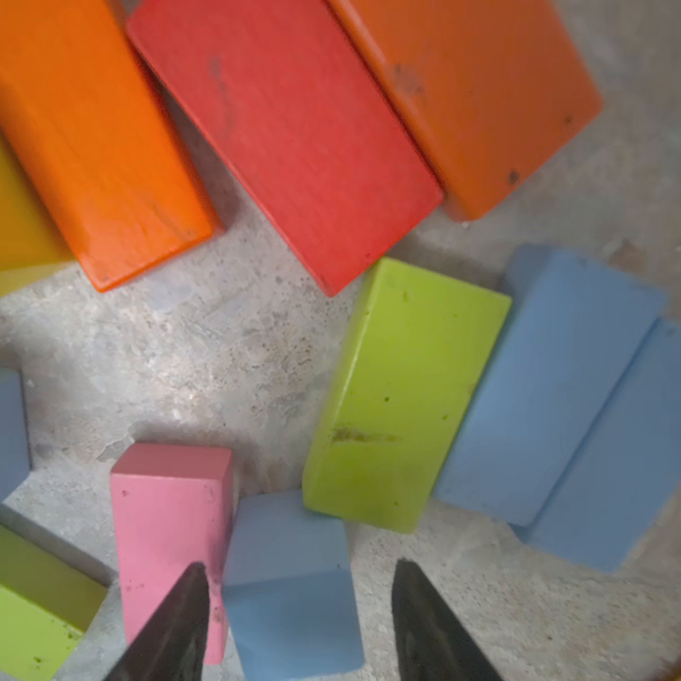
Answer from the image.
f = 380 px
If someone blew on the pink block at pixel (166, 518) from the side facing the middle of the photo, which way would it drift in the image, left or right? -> left
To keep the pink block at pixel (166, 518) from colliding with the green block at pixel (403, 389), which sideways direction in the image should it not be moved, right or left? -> right
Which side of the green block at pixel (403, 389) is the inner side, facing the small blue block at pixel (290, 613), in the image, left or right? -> left
